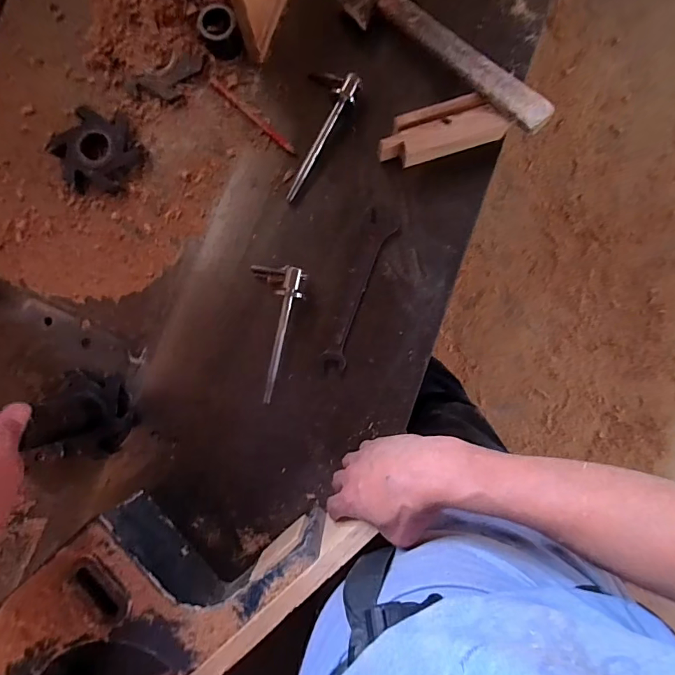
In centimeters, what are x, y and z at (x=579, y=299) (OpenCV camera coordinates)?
(74.8, -11.8, 131.3)

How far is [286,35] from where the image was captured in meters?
0.557

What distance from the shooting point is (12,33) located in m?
0.572

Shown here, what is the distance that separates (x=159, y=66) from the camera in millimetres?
552

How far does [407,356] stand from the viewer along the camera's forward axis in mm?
541

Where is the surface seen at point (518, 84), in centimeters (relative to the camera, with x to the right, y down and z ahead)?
(20.5, -28.7, 48.3)

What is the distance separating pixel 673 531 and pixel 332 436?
0.342 metres

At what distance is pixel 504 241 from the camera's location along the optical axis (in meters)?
1.298

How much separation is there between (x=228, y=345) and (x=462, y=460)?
1.057 feet

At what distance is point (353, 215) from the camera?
1.792ft

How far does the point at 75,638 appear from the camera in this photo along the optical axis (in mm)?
426

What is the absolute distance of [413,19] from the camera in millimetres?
517

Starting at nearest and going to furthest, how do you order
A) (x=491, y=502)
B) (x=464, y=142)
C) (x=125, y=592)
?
1. (x=491, y=502)
2. (x=125, y=592)
3. (x=464, y=142)

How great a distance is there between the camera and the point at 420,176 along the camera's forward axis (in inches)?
21.63

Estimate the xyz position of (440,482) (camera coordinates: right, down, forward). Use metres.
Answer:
(0.084, 0.119, 0.348)

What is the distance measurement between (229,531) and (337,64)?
618 millimetres

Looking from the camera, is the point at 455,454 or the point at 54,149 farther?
the point at 54,149

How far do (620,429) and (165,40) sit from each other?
1.473 meters

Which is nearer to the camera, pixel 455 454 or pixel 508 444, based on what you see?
pixel 455 454

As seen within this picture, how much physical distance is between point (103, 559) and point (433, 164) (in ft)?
1.910

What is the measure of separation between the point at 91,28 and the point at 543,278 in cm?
124.0

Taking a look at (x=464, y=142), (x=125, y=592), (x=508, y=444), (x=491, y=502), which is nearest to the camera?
(x=491, y=502)

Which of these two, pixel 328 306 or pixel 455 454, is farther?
pixel 328 306
